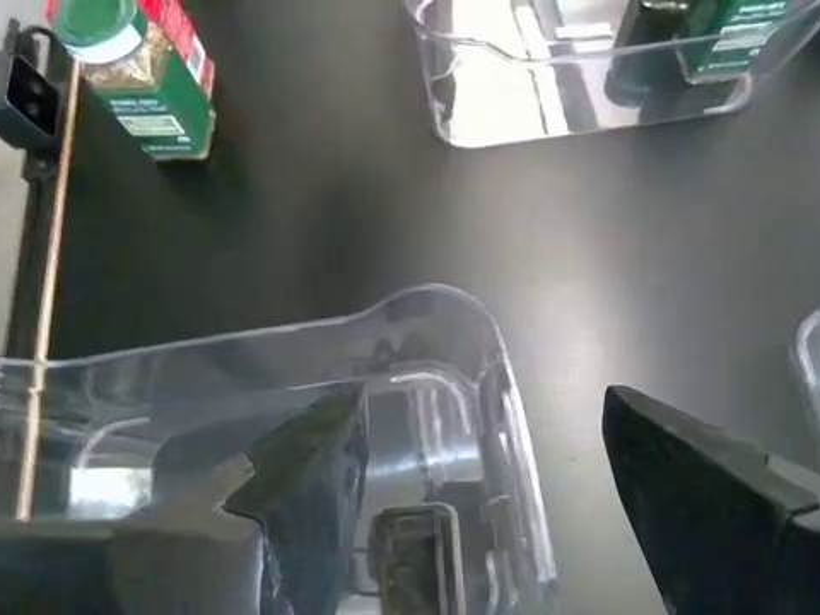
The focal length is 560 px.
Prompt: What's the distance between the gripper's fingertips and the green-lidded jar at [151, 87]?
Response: 31.4 cm

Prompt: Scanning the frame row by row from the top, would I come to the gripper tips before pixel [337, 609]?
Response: yes

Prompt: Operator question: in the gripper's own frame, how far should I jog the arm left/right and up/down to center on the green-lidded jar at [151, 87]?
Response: left by 17.8 cm and up by 6.4 cm

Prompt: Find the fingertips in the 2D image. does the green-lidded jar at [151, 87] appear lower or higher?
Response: higher

